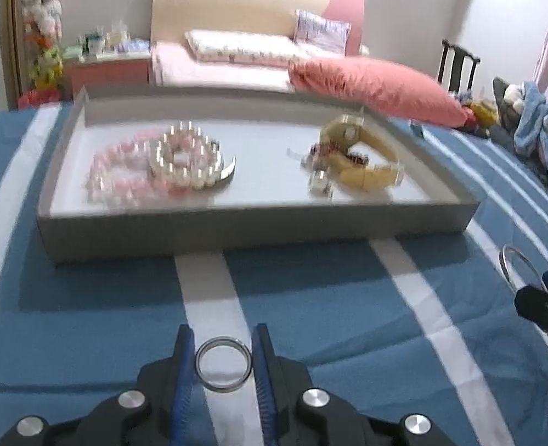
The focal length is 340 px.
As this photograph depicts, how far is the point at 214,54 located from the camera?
1.598m

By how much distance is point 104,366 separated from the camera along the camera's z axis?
12.3 cm

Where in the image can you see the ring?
(224, 373)

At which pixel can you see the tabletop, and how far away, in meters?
(61, 312), 0.136 meters

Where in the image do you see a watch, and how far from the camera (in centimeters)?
(362,159), 28.9 centimeters

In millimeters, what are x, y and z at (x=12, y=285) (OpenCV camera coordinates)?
(-138, 31, 138)

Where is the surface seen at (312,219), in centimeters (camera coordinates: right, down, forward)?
(2.3, -0.2, 19.7)

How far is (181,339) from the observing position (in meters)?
0.106

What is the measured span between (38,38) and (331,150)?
1.984 metres

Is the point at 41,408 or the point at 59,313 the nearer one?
the point at 41,408

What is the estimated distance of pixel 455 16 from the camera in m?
2.393

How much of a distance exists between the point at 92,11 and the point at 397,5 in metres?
2.251

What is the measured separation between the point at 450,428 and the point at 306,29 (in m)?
2.311

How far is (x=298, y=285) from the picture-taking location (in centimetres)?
18.7

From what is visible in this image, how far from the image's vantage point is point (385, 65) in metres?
1.345

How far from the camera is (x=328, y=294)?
0.186 meters

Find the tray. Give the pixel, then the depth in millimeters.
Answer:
(253, 230), 188 millimeters

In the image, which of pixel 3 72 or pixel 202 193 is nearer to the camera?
pixel 202 193

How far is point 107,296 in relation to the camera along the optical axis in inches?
5.92

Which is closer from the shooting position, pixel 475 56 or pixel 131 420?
pixel 131 420

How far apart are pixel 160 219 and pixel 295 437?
124 mm
